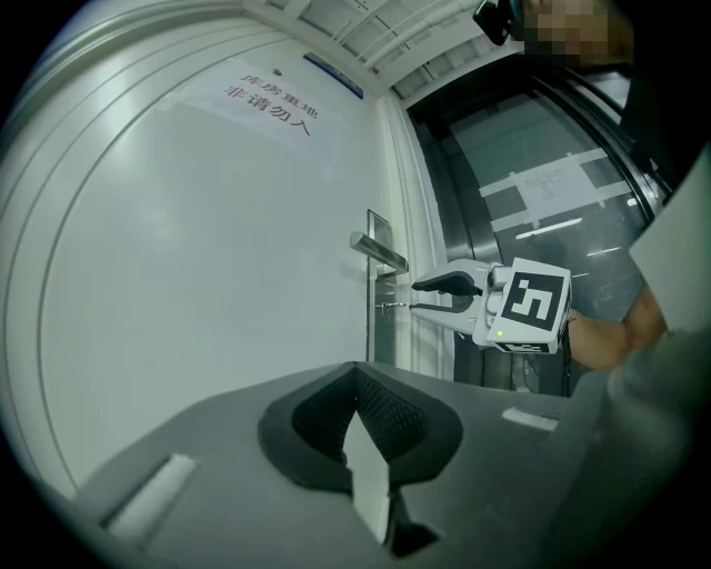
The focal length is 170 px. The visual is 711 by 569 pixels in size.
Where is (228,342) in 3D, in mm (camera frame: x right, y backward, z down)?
(-132, -143, 65)

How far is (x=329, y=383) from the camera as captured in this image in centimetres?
7.9

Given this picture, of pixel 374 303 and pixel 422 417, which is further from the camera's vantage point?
pixel 374 303

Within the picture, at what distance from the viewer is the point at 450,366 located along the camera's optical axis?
438mm

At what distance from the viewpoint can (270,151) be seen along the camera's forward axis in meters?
0.203

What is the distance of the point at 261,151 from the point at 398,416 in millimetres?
328

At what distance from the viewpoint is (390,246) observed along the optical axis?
1.164ft

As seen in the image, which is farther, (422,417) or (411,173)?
(411,173)

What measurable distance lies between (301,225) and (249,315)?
0.138m

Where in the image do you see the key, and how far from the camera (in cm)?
(389, 305), 30.9 cm

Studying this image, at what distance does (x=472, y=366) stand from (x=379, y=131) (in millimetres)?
872

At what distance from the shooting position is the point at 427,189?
581mm

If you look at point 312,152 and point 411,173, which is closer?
point 312,152

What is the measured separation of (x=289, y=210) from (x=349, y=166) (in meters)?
0.200

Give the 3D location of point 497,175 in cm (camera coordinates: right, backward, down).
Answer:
(64.4, -55.3, -48.1)

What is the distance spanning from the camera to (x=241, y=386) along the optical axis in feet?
0.462

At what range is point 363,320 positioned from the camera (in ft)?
0.897

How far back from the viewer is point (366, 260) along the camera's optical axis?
0.303 m
